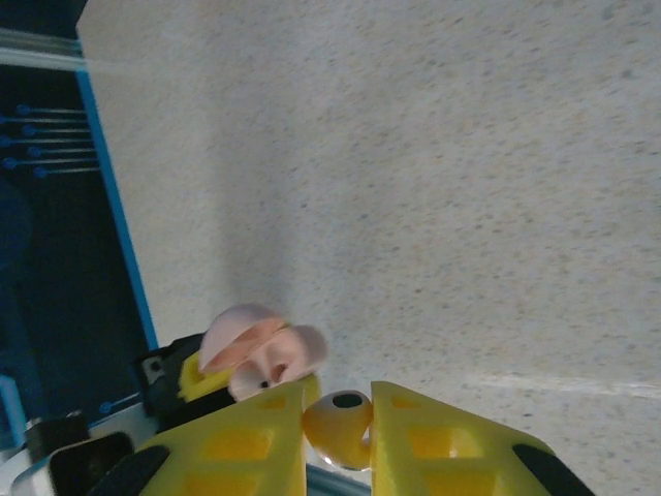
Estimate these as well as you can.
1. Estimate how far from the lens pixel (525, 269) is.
0.252 m
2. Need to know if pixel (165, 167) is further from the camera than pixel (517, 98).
yes
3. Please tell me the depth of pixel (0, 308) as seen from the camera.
0.636 m
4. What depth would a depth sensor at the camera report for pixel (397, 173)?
0.303 m
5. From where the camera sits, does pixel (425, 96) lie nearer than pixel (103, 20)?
yes
